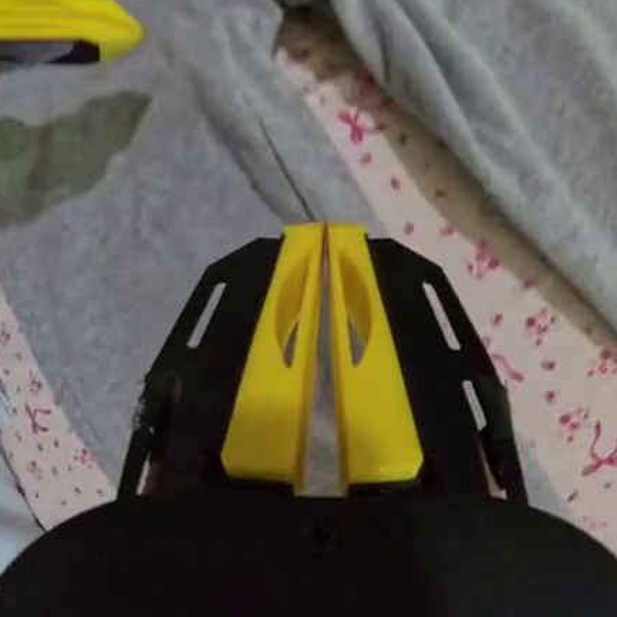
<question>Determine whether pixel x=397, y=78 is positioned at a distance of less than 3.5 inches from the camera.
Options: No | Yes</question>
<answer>No</answer>
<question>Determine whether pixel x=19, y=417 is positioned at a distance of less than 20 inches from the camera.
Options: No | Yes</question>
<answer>Yes</answer>
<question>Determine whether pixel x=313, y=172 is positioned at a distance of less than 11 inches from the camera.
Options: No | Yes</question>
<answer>Yes</answer>
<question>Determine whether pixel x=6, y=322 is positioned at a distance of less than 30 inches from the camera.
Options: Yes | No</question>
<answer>Yes</answer>
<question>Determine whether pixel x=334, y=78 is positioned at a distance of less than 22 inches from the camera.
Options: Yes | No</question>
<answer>Yes</answer>
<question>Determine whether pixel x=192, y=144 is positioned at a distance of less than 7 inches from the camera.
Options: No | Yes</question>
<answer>No</answer>
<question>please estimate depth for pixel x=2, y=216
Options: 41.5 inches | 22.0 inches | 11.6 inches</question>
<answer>11.6 inches</answer>
